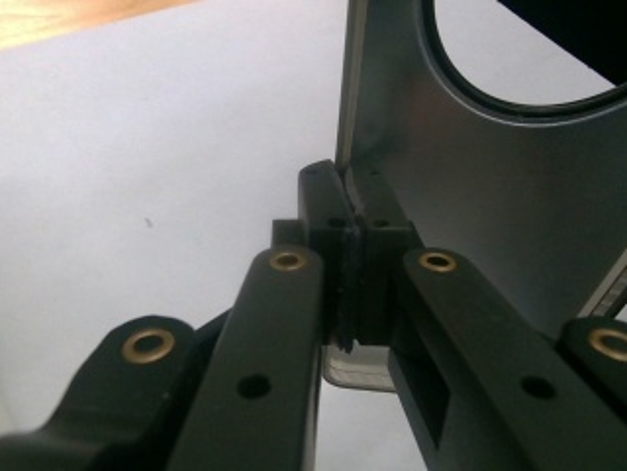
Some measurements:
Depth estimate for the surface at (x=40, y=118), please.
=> 27.1 centimeters.
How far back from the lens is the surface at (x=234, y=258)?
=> 24.9 centimeters.
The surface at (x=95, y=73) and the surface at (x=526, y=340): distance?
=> 33.1 centimeters.
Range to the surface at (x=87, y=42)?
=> 31.6 centimeters.
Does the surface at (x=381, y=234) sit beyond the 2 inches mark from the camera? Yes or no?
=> Yes.
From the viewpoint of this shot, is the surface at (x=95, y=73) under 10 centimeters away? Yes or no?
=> No.
